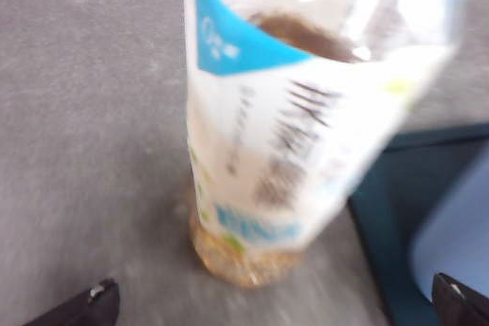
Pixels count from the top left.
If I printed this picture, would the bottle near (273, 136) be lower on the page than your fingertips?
Nope.
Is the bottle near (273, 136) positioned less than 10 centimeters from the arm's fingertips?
Yep.
